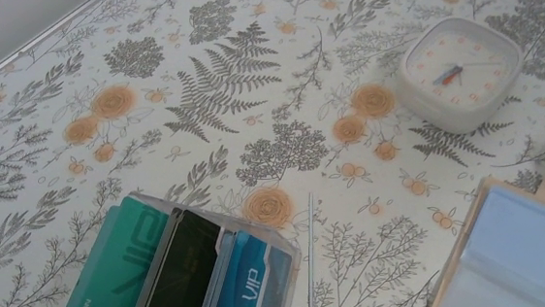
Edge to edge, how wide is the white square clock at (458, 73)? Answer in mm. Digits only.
91
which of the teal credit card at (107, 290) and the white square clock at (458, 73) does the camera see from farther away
white square clock
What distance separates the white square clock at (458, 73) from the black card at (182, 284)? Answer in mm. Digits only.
285
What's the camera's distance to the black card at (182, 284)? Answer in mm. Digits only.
241
